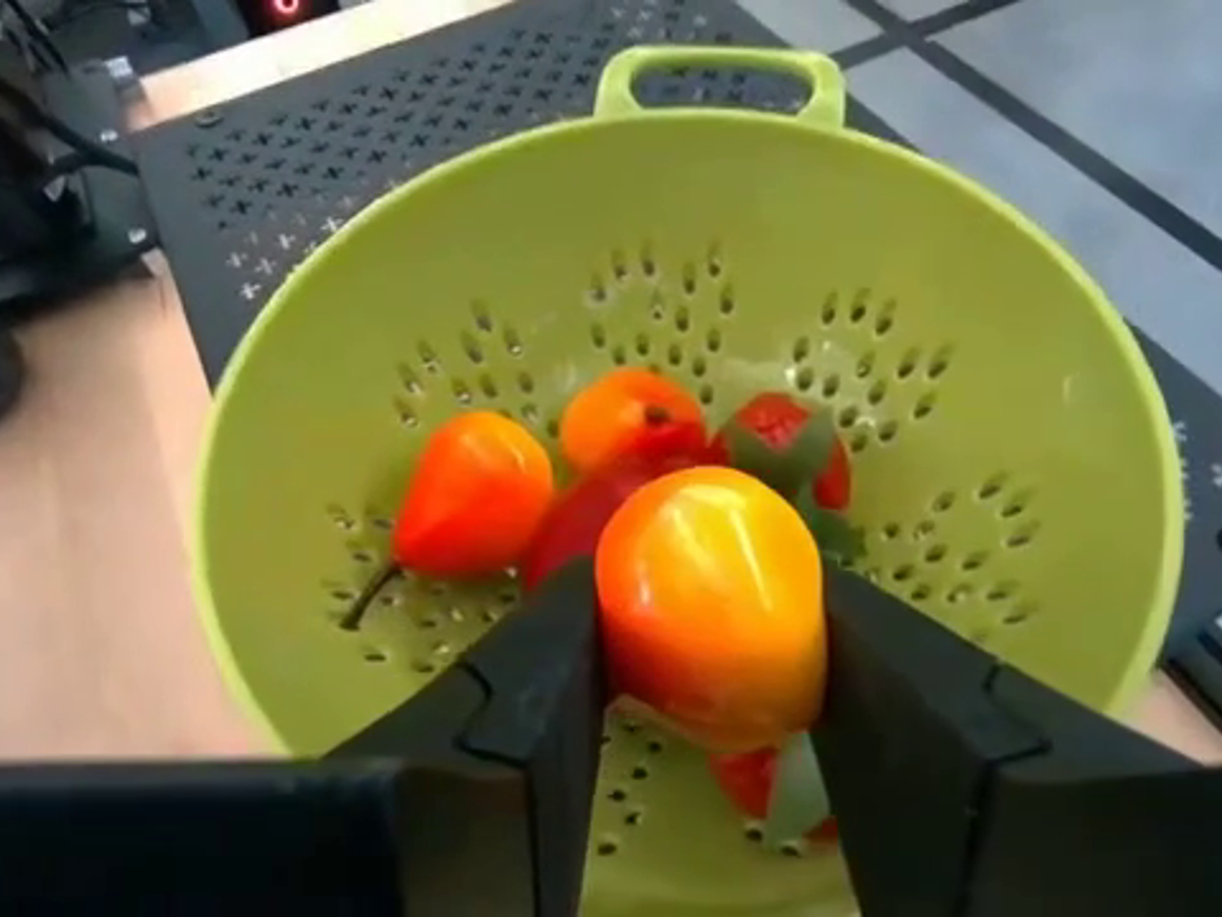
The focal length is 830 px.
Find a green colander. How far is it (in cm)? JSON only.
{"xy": [744, 250], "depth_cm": 18.7}
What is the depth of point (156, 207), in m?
0.27
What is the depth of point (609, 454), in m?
0.17
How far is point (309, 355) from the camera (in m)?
0.16
